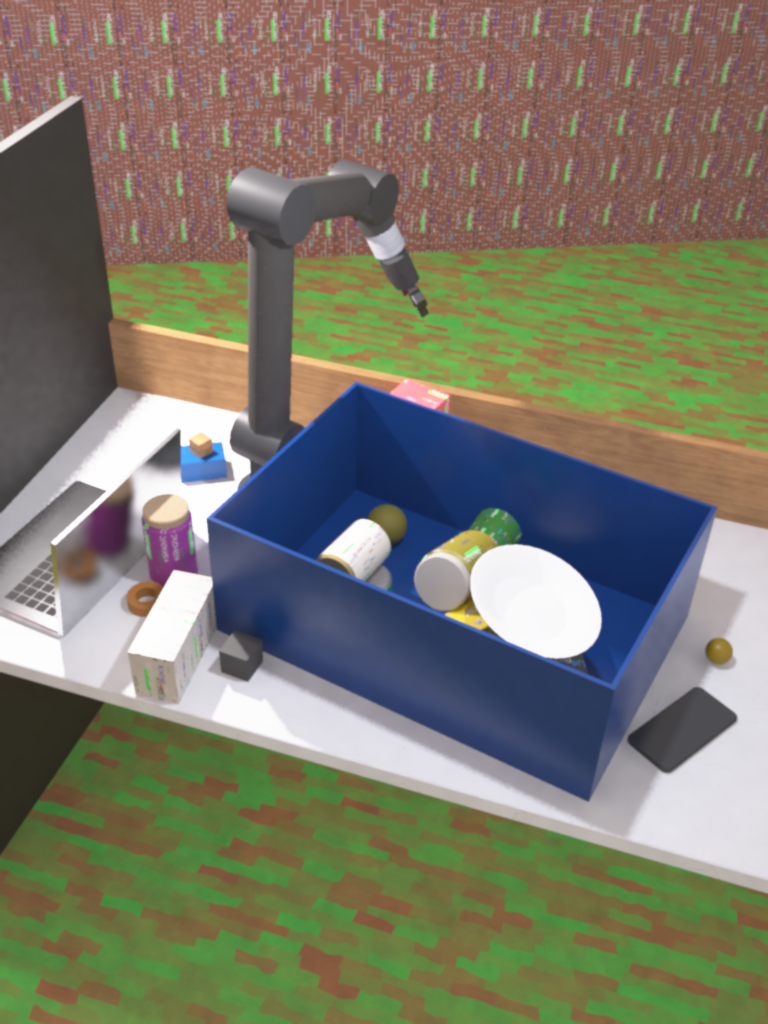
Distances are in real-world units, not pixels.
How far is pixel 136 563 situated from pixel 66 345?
438mm

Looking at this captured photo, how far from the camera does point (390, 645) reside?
1.539 meters

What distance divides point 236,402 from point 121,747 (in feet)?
2.564

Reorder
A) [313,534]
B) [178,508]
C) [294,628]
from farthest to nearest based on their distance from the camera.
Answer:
[313,534]
[178,508]
[294,628]

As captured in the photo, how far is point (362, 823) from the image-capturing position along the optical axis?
7.427 ft

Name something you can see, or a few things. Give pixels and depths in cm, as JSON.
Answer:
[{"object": "block", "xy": [203, 464], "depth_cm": 198.4}, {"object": "jar", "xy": [451, 570], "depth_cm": 155.6}]

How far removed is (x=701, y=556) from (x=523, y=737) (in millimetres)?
396

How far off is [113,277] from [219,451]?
2.123 m

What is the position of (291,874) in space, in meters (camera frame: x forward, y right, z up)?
(2.173, -0.174, -0.683)

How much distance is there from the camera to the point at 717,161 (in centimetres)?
402.9

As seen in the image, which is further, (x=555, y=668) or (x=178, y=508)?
(x=178, y=508)

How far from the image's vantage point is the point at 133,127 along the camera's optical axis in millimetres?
3680

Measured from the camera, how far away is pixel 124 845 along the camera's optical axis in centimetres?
221.2

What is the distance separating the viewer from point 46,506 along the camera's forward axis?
1924 millimetres

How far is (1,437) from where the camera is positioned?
1.877 meters

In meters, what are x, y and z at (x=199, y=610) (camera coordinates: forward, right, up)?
(1.639, -0.262, -0.140)

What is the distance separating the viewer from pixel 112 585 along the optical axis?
1791mm

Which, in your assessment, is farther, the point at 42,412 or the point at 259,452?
the point at 42,412
